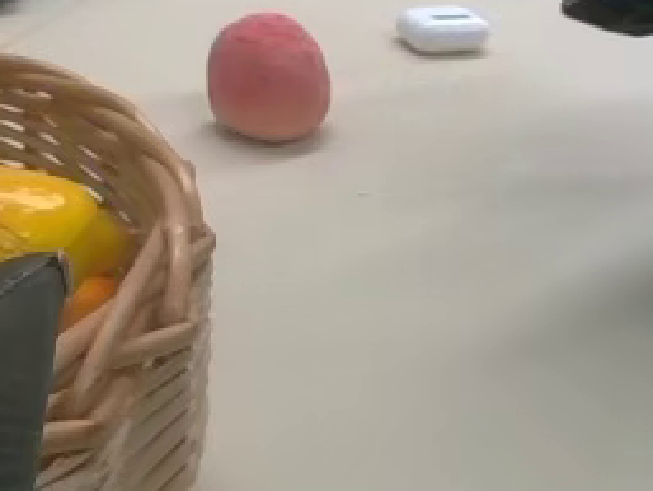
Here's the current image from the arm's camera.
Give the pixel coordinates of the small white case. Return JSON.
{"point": [445, 31]}
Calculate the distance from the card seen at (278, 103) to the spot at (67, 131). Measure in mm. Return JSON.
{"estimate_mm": null}
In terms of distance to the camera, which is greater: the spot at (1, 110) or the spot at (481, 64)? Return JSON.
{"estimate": "spot at (481, 64)"}
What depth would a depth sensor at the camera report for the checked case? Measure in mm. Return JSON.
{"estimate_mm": null}
